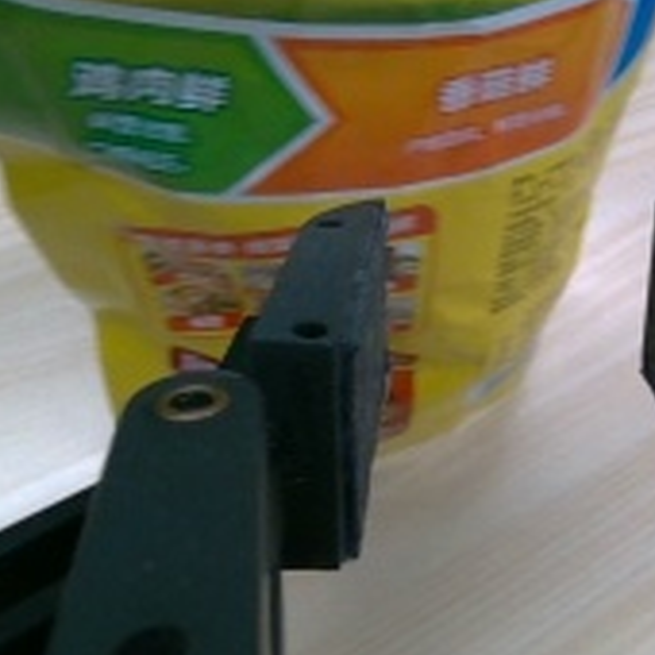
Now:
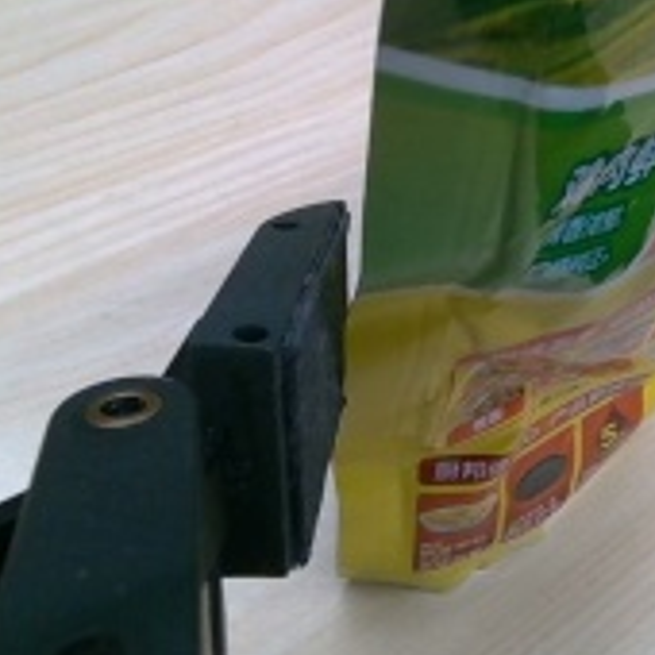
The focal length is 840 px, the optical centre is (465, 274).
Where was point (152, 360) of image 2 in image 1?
hidden
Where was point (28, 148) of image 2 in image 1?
hidden
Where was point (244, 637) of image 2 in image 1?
hidden
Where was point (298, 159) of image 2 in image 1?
hidden
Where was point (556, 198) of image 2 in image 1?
moved
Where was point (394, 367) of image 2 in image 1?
hidden
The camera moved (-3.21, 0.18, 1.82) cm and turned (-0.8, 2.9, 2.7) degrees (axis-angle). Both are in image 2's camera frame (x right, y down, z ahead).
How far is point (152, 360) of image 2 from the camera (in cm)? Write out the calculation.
Match in image 1: hidden, so can't triangulate
Depth ≈ 19.8 cm
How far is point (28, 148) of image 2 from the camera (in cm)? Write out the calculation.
Match in image 1: hidden, so can't triangulate
Depth ≈ 23.0 cm
